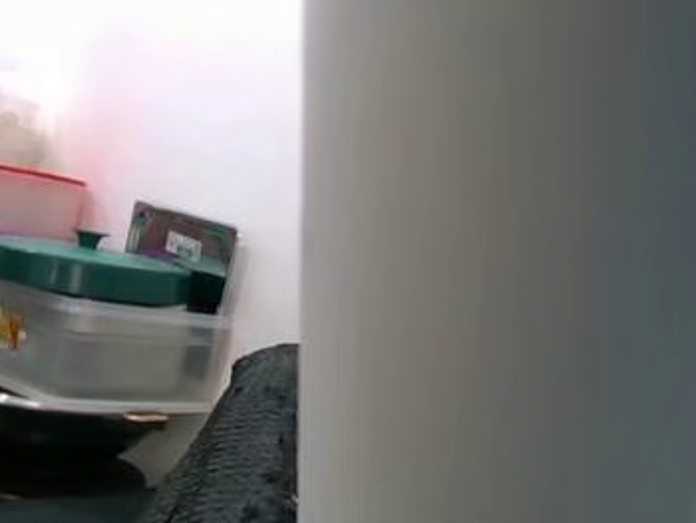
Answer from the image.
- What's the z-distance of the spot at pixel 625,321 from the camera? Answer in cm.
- About 5.4 cm
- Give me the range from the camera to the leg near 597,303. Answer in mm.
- About 54 mm
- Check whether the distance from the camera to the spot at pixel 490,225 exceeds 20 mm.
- Yes
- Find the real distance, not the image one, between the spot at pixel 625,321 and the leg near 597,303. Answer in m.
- About 0.002 m
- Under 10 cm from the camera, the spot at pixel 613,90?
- Yes
